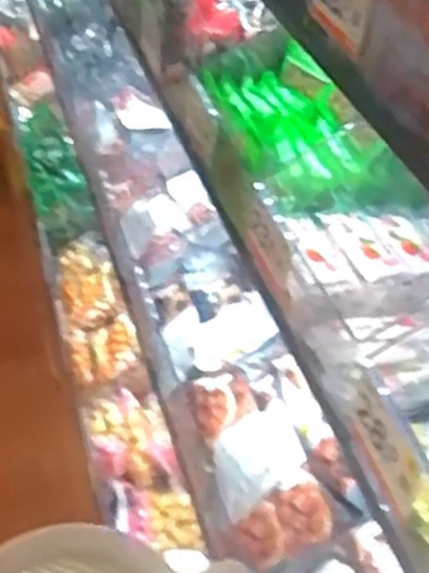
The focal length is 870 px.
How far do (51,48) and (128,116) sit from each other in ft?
0.915

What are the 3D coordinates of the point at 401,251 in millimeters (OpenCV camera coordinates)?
(173, -32, 802)

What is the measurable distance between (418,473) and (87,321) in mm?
914

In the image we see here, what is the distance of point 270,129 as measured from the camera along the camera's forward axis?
912 millimetres

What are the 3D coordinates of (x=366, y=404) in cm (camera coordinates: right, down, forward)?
(10.9, 8.3, 63.5)

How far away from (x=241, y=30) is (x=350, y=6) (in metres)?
0.382

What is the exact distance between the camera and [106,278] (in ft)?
4.873

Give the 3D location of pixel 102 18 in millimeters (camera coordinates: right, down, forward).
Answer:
(-222, -527, 1674)

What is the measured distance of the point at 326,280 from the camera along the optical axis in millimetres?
750

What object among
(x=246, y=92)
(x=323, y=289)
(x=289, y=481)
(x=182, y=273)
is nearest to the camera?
(x=323, y=289)

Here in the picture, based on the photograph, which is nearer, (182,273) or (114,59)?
(182,273)

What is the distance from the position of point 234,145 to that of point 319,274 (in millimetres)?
184

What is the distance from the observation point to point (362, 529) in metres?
0.762

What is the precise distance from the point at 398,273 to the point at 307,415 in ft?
0.548

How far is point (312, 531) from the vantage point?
0.791 metres

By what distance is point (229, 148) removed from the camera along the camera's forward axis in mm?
864

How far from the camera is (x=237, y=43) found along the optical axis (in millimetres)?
1019

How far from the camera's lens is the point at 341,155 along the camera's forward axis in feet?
2.882

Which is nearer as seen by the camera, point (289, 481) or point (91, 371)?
point (289, 481)

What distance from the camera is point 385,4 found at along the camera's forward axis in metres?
0.614

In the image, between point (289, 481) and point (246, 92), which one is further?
point (246, 92)

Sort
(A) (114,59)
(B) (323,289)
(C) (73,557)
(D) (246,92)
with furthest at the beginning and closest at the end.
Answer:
(A) (114,59), (D) (246,92), (B) (323,289), (C) (73,557)

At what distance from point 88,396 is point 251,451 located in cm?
50.3
